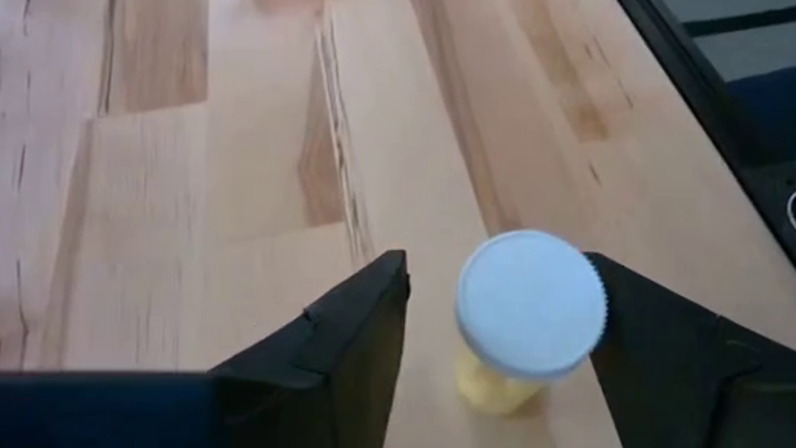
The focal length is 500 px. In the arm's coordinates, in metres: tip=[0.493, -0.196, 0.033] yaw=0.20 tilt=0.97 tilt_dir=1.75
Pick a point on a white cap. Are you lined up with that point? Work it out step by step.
White cap: pixel (529, 304)
Spot straight below the gripper: (501, 276)
Gap right in the picture: about 0.001 m
Gap up in the picture: about -0.015 m
Picture right, in the arm's axes = (cos(yaw), sin(yaw)) = (cos(0.20), sin(0.20)) = (0.980, 0.199)
Picture up, in the arm's axes = (-sin(yaw), cos(yaw)) = (-0.199, 0.980)
Move = gap right * picture right + gap up * picture up = 0.001 * (0.980, 0.199) + (-0.015) * (-0.199, 0.980) = (0.004, -0.015) m
Target = tip + move = (0.493, -0.196) + (0.004, -0.015) = (0.497, -0.211) m
Length of the move = sqrt(0.004^2 + (-0.015)^2) = 0.016 m
Lined up (within 0.02 m)? 0.016 < 0.02, so yes
